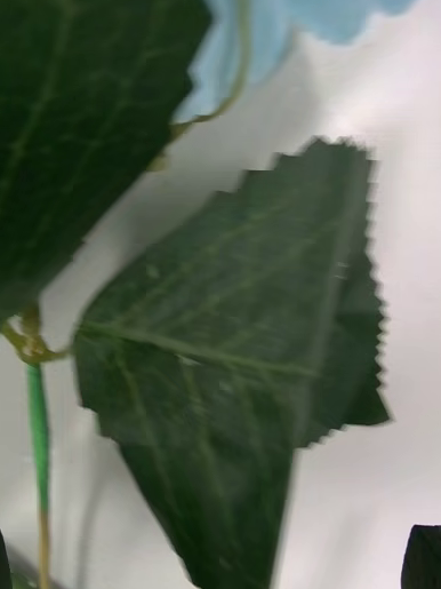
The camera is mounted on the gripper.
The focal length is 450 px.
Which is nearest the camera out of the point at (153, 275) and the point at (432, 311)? The point at (153, 275).
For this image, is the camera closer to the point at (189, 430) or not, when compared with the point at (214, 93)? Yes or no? Yes.
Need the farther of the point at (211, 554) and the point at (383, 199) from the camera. The point at (383, 199).
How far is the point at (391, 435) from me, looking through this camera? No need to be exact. 14cm.
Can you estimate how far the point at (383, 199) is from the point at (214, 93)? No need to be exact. 5cm.
